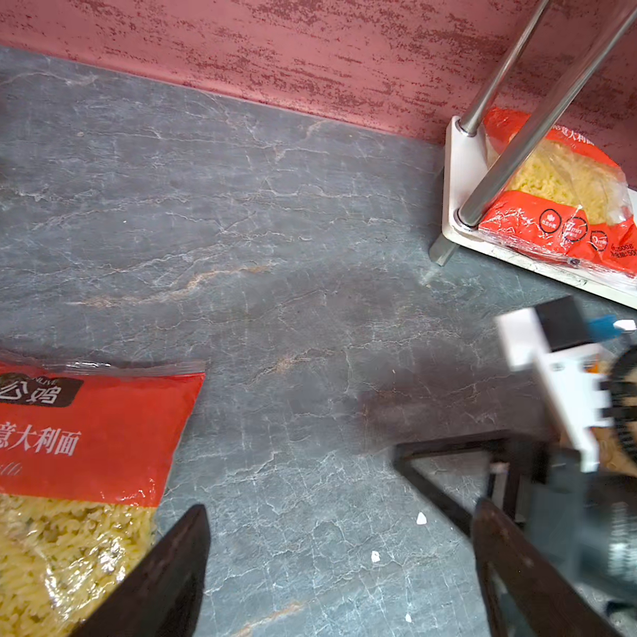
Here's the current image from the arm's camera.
the orange bag at (0, 496) axial distance ahead of gripper (centimeters) = 7.3
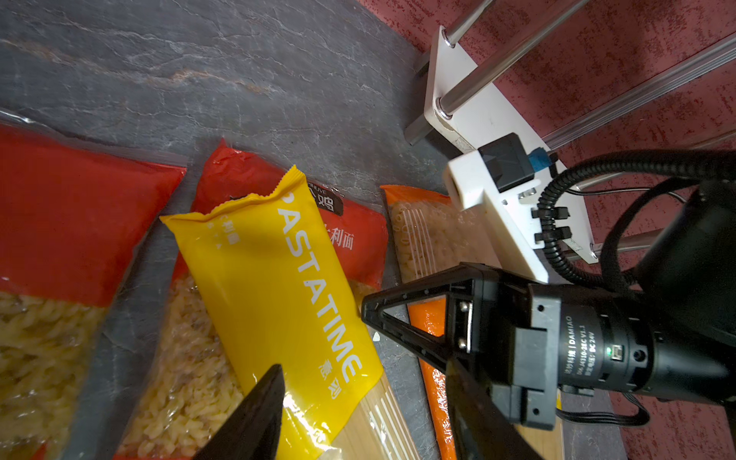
the yellow PASTATIME bag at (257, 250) axial distance ahead of gripper (centimeters) = 6.5
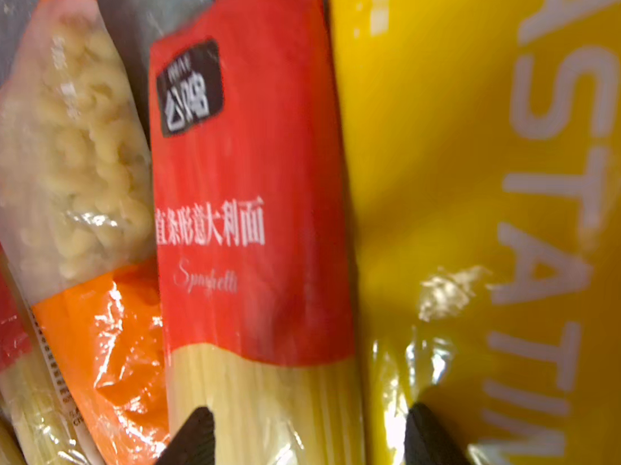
the yellow PASTATIME bag at (534, 10) axial distance ahead of gripper (centimeters) = 1.8
